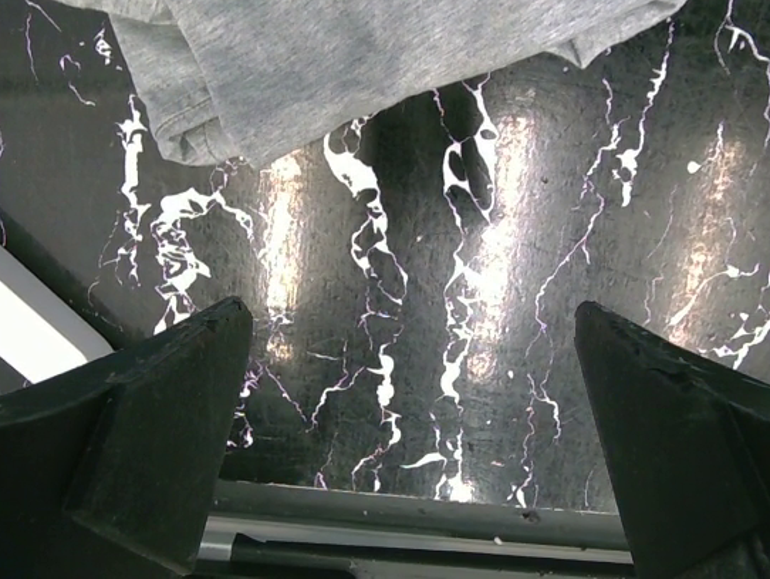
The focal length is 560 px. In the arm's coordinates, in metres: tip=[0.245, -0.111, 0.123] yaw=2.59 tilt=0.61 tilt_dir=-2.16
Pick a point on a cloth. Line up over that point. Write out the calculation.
Cloth: at (274, 17)
Going straight down, the gripper lands at: (412, 221)
Error right in the image ≈ -0.054 m
Error up in the image ≈ 0.085 m
Image right, in the arm's axes = (cos(yaw), sin(yaw)) = (cos(2.59), sin(2.59)) = (-0.852, 0.524)
Image up, in the arm's axes = (-sin(yaw), cos(yaw)) = (-0.524, -0.852)
Move = error right × image right + error up × image up = -0.054 × (-0.852, 0.524) + 0.085 × (-0.524, -0.852) = (0.001, -0.101) m
Goal = tip + move = (0.245, -0.111) + (0.001, -0.101) = (0.246, -0.212) m
Distance to move = √(0.001² + (-0.101)²) = 0.101 m
Already lined up (within 0.02 m)? 0.101 ≥ 0.02, so no
